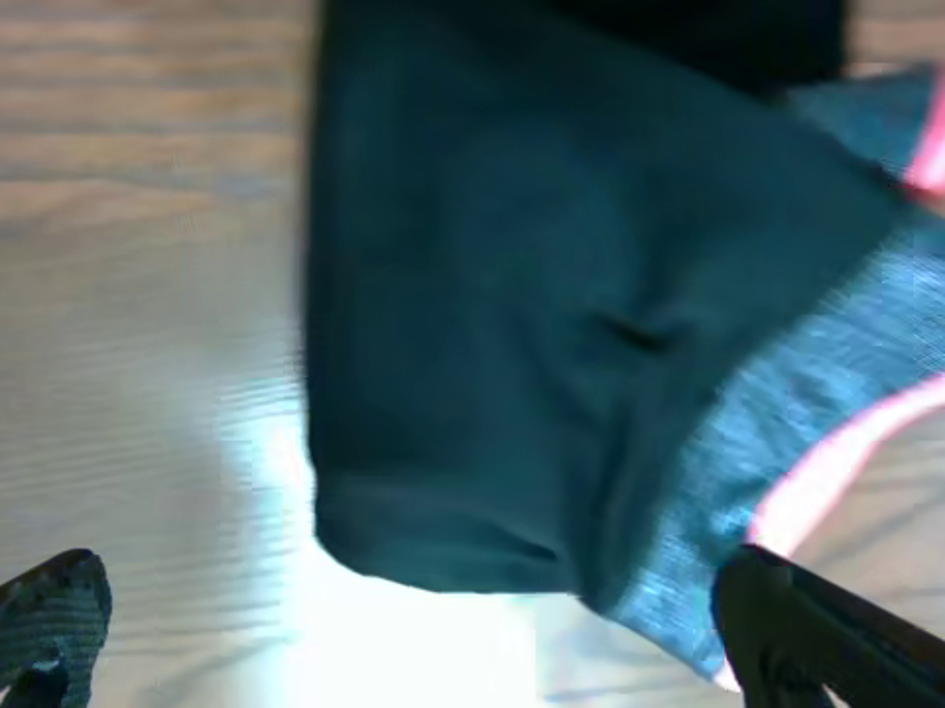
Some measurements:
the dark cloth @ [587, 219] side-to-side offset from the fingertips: 0.060 m to the right
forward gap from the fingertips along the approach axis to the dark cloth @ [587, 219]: 0.148 m
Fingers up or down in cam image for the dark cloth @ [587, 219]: up
